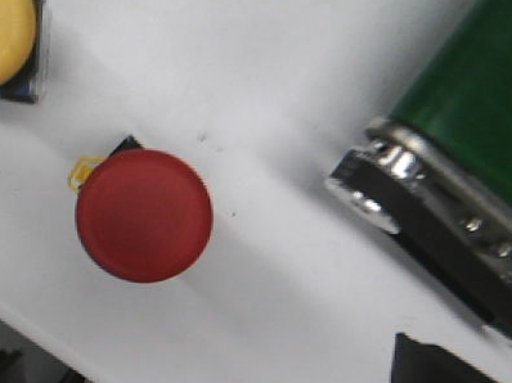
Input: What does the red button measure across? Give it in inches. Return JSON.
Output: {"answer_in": 1.5}
